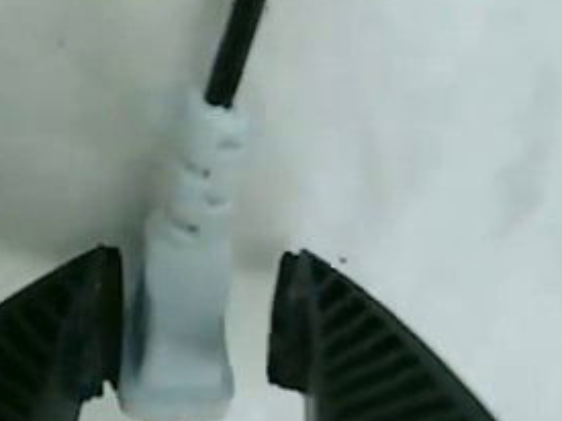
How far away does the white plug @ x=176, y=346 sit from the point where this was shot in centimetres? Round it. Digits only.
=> 13
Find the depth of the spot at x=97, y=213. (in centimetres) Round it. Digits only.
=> 13
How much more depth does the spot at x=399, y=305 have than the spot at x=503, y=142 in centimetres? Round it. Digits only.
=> 2
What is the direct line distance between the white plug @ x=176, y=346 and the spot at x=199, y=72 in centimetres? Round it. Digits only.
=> 4
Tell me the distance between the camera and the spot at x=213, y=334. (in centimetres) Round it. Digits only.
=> 13
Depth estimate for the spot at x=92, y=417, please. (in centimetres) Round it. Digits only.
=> 16
